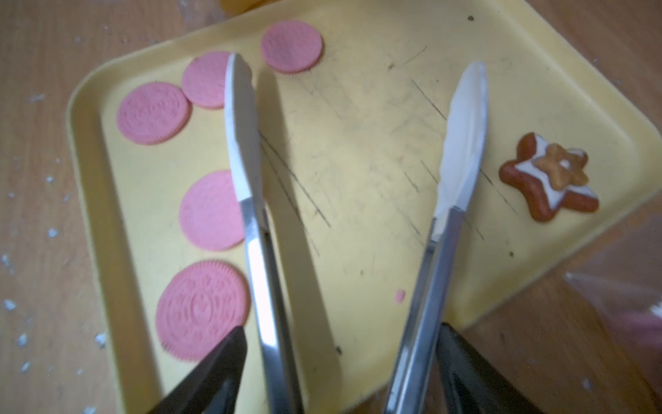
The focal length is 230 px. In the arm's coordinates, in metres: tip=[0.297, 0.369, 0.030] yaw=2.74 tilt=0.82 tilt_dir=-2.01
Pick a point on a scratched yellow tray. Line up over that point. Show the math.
Scratched yellow tray: pixel (357, 107)
Where the gripper would land: (335, 330)
Error right in the image ≈ 0.014 m
Error up in the image ≈ 0.123 m
Image right, in the arm's axes = (cos(yaw), sin(yaw)) = (cos(2.74), sin(2.74)) = (-0.920, 0.391)
Image up, in the arm's axes = (-sin(yaw), cos(yaw)) = (-0.391, -0.920)
Move = error right × image right + error up × image up = 0.014 × (-0.920, 0.391) + 0.123 × (-0.391, -0.920) = (-0.061, -0.108) m
Target = tip + move = (0.297, 0.369) + (-0.061, -0.108) = (0.236, 0.261) m
Length of the move = √((-0.061)² + (-0.108)²) = 0.124 m
Lined up to begin with (within 0.02 m)? 0.124 ≥ 0.02, so no
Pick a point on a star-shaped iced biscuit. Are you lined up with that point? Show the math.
Star-shaped iced biscuit: pixel (552, 175)
Where the gripper would land: (335, 330)
Error right in the image ≈ 0.118 m
Error up in the image ≈ 0.073 m
Image right, in the arm's axes = (cos(yaw), sin(yaw)) = (cos(2.74), sin(2.74)) = (-0.920, 0.391)
Image up, in the arm's axes = (-sin(yaw), cos(yaw)) = (-0.391, -0.920)
Move = error right × image right + error up × image up = 0.118 × (-0.920, 0.391) + 0.073 × (-0.391, -0.920) = (-0.137, -0.021) m
Target = tip + move = (0.297, 0.369) + (-0.137, -0.021) = (0.160, 0.348) m
Length of the move = √((-0.137)² + (-0.021)²) = 0.139 m
Lined up (within 0.02 m)? 0.139 ≥ 0.02, so no
